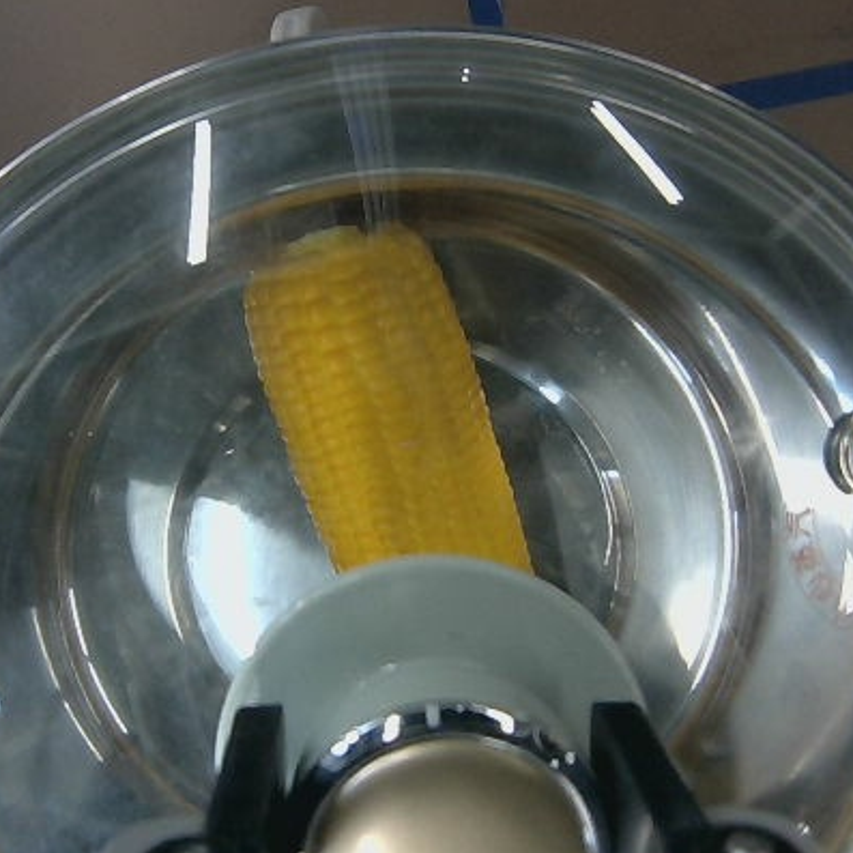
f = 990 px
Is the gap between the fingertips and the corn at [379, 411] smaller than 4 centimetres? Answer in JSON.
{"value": false}
